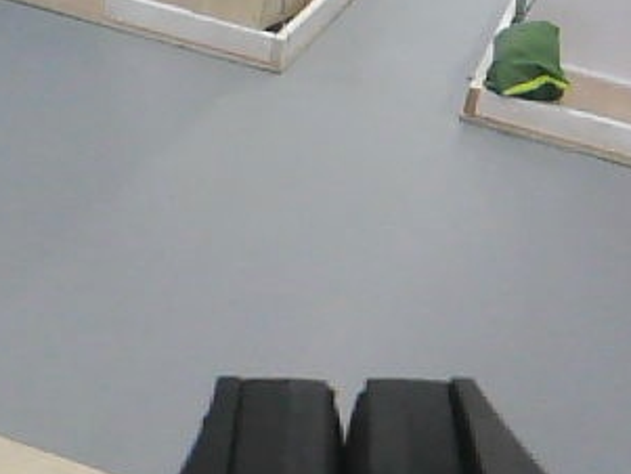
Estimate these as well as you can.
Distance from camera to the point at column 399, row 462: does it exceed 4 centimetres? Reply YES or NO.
YES
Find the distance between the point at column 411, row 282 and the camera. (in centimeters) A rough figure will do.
198 centimetres
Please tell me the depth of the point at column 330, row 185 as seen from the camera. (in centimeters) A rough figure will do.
226 centimetres
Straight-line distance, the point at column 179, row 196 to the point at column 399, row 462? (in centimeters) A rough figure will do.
206 centimetres
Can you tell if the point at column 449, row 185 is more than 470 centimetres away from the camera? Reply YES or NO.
NO
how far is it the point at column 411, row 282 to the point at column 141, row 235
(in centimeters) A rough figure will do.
52 centimetres
